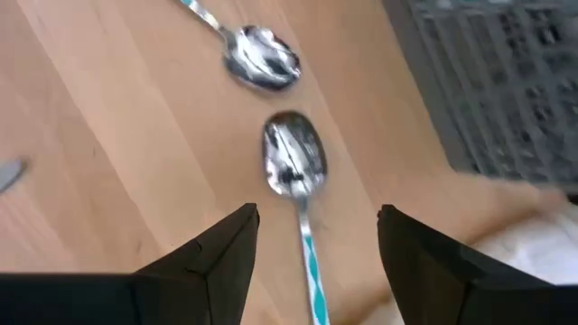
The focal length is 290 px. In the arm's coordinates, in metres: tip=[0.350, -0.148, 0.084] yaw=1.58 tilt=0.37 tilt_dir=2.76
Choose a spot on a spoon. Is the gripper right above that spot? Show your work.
Spoon: at (293, 153)
Where the gripper would land: (286, 189)
Gap right in the picture ≈ 0.004 m
Gap up in the picture ≈ 0.024 m
Picture right, in the arm's axes = (cos(yaw), sin(yaw)) = (cos(1.58), sin(1.58)) = (-0.009, 1.000)
Picture up, in the arm's axes = (-sin(yaw), cos(yaw)) = (-1.000, -0.009)
Move = gap right × picture right + gap up × picture up = 0.004 × (-0.009, 1.000) + 0.024 × (-1.000, -0.009) = (-0.024, 0.004) m
Goal = tip + move = (0.350, -0.148) + (-0.024, 0.004) = (0.326, -0.144) m
Length of the move = √((-0.024)² + 0.004²) = 0.024 m
Lined up (within 0.02 m)? 0.024 ≥ 0.02, so no
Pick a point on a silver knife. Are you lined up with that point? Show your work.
Silver knife: at (13, 167)
Where the gripper would land: (286, 189)
Gap right in the picture ≈ -0.164 m
Gap up in the picture ≈ 0.016 m
Picture right, in the arm's axes = (cos(yaw), sin(yaw)) = (cos(1.58), sin(1.58)) = (-0.009, 1.000)
Picture up, in the arm's axes = (-sin(yaw), cos(yaw)) = (-1.000, -0.009)
Move = gap right × picture right + gap up × picture up = -0.164 × (-0.009, 1.000) + 0.016 × (-1.000, -0.009) = (-0.015, -0.164) m
Goal = tip + move = (0.350, -0.148) + (-0.015, -0.164) = (0.335, -0.312) m
Length of the move = √((-0.015)² + (-0.164)²) = 0.165 m
Lined up (within 0.02 m)? 0.165 ≥ 0.02, so no
